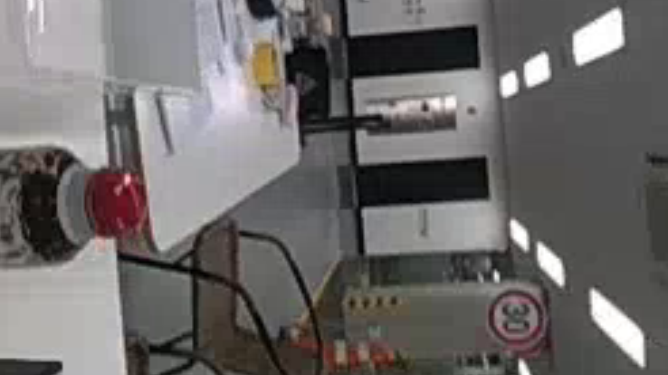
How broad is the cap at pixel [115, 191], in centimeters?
around 2.9 centimeters

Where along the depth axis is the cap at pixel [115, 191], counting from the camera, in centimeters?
around 31.1 centimeters

